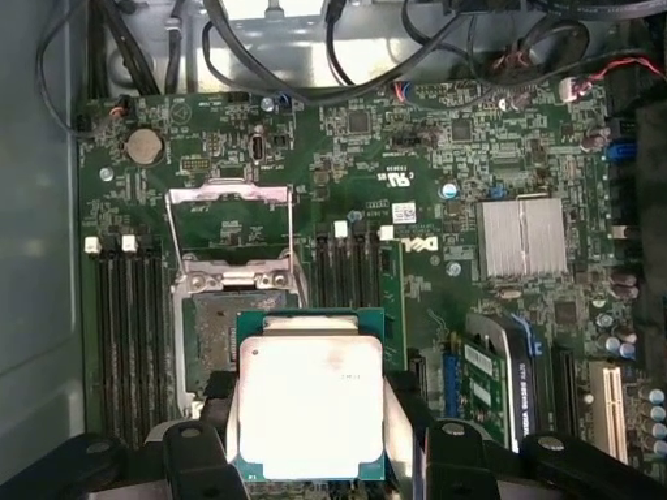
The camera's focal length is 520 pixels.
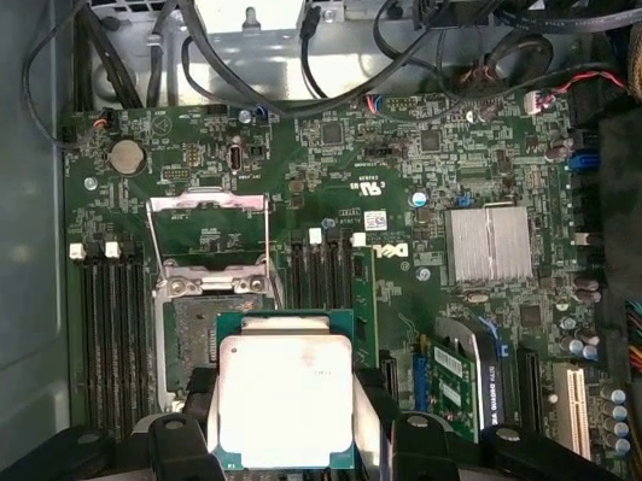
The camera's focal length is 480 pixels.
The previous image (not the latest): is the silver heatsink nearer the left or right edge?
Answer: right
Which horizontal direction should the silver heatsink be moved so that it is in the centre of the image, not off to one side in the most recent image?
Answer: left
